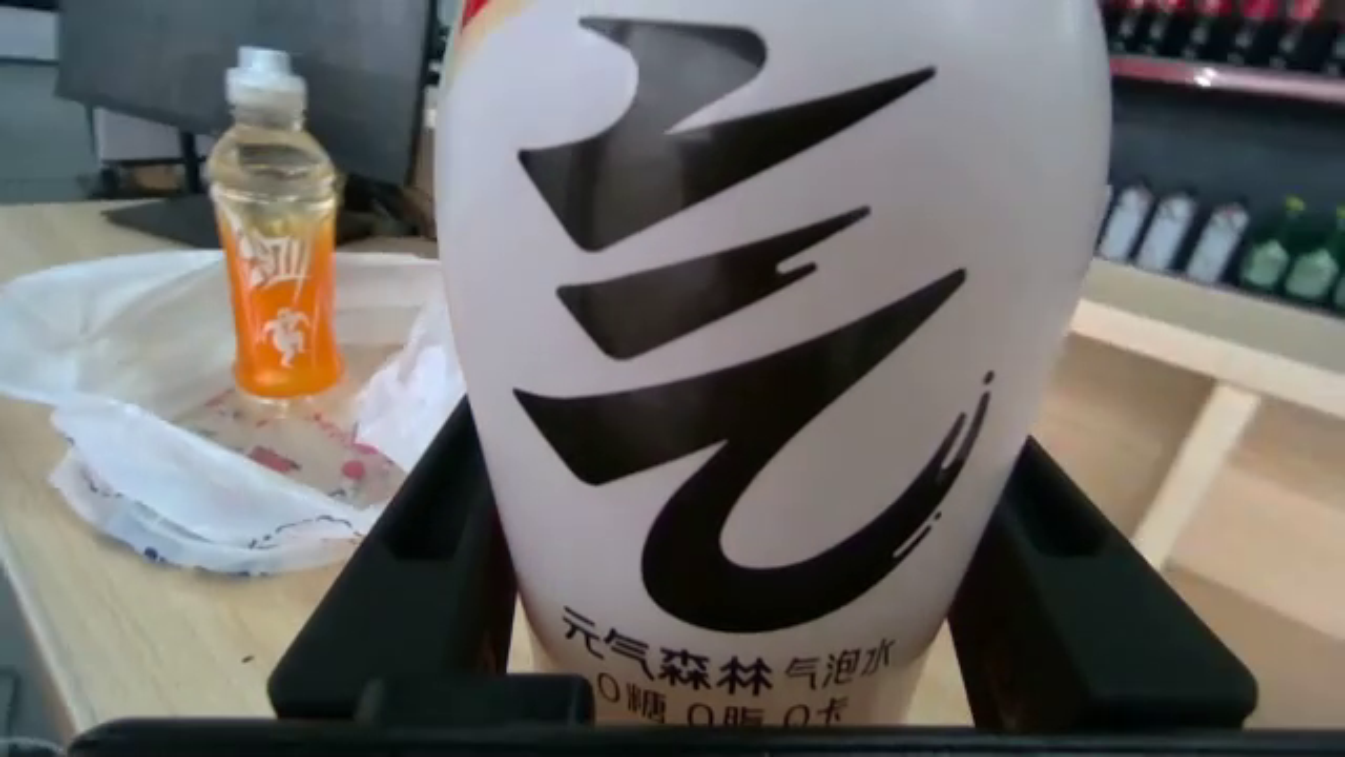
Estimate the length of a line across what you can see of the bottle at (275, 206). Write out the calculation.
True size ≈ 21.1 cm
Opposite edges: (261, 49), (293, 397)
Size in the image = sqrt((293 - 261)^2 + (397 - 49)^2) = 349 px
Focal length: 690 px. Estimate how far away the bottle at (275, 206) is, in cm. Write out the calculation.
Distance = focal length * true size / size in the image = 690 * 21.1 / 349 = 41.7 cm
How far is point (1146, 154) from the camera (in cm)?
157.4
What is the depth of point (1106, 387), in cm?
43.4
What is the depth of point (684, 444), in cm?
6.5
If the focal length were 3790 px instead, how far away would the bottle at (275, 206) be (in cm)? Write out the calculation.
Distance = focal length * true size / size in the image = 3790 * 21.1 / 349 = 229.1 cm
